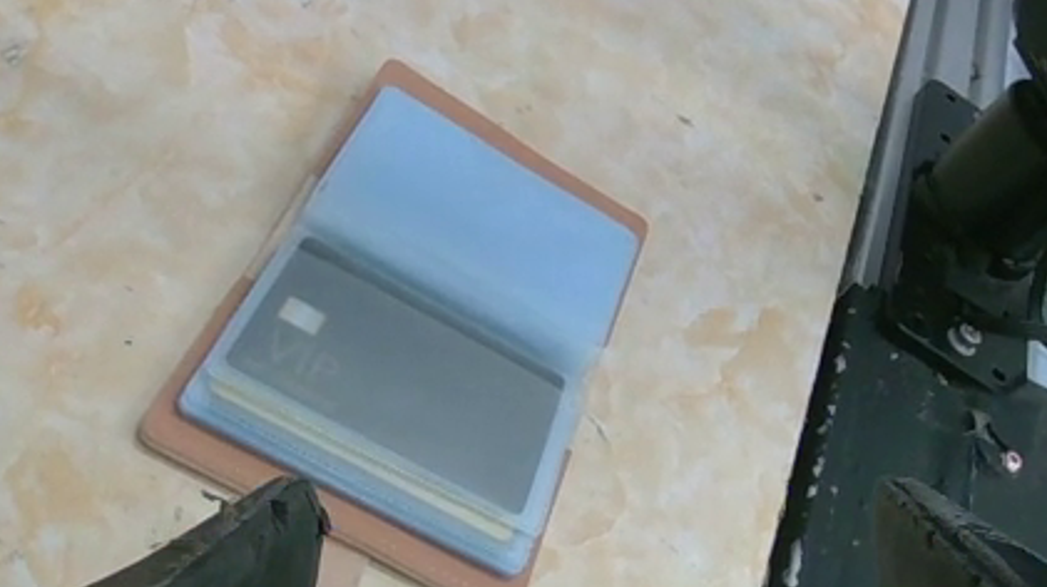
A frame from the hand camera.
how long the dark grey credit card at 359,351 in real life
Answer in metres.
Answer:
0.085 m
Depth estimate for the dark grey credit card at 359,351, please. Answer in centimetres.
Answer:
28.7 cm
